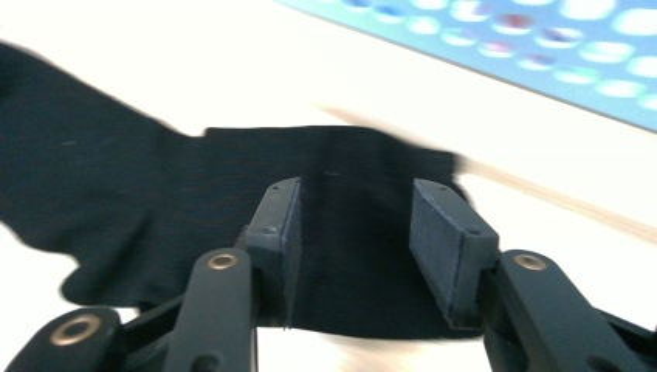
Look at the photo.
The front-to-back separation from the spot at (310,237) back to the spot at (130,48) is 3.9 centimetres.
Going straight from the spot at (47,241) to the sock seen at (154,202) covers 5.6 centimetres.
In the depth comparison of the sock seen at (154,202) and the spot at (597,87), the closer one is the spot at (597,87).
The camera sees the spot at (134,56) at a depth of 17.8 centimetres.
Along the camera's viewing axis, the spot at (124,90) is 17.5 centimetres out.
